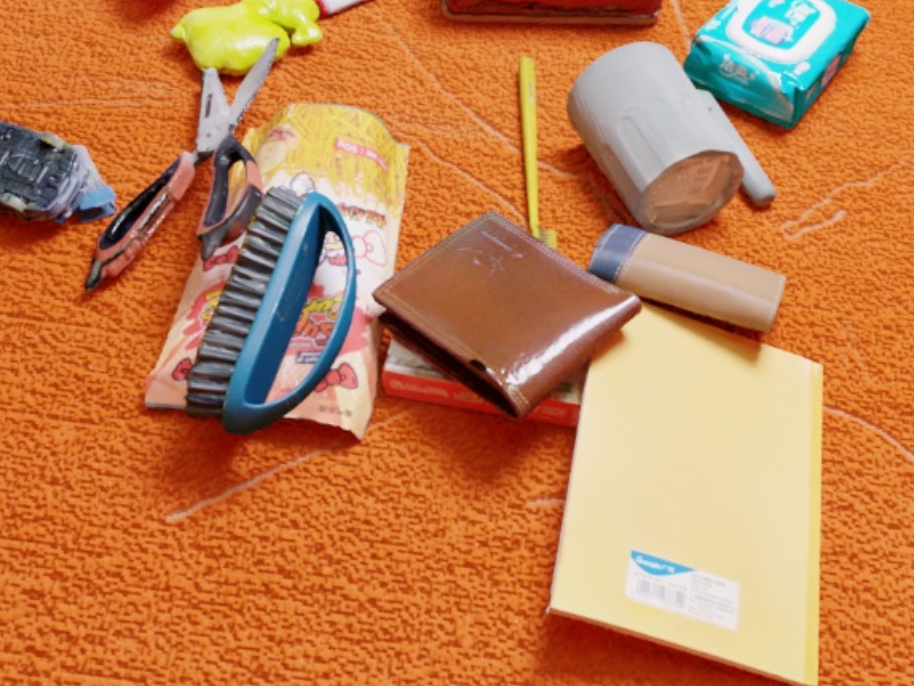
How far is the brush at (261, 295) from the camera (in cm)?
80.4
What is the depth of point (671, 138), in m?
0.927
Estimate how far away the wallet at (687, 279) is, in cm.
88.8
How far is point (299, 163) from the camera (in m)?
0.843
